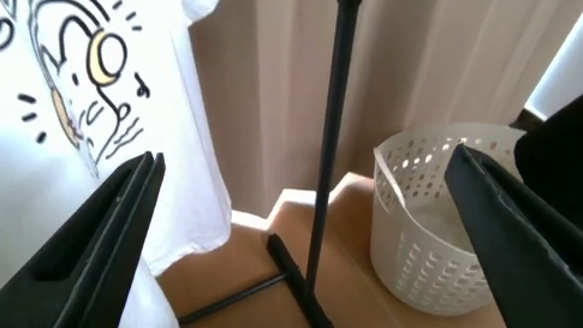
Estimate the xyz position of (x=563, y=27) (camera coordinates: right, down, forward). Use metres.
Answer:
(0.782, -0.395, 1.175)

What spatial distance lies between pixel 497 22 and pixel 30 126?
1.05m

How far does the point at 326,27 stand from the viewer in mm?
796

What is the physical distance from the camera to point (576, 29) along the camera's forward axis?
47.68 inches

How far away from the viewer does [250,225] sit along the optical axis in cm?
111.2

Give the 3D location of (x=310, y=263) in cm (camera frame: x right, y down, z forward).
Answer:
(4.0, 21.1, 82.6)

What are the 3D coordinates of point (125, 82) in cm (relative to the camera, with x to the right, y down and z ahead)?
(-18.4, -9.1, 43.3)

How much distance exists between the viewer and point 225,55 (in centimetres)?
71.0

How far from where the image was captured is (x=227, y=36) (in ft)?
2.24

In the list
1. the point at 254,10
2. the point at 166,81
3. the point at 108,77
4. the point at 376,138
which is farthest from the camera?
the point at 376,138

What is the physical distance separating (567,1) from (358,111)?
2.127 feet

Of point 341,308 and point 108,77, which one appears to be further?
point 341,308

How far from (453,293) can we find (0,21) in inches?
35.32

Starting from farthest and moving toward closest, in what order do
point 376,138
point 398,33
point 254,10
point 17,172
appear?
1. point 376,138
2. point 398,33
3. point 254,10
4. point 17,172

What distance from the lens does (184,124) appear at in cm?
52.7

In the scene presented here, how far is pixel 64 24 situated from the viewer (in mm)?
344

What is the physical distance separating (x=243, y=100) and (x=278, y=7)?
188mm

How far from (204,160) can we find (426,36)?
1.987 feet

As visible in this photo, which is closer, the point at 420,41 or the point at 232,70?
the point at 232,70

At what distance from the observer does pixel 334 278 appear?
3.378 ft

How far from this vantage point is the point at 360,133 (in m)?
1.10

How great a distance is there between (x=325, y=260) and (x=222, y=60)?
609 millimetres
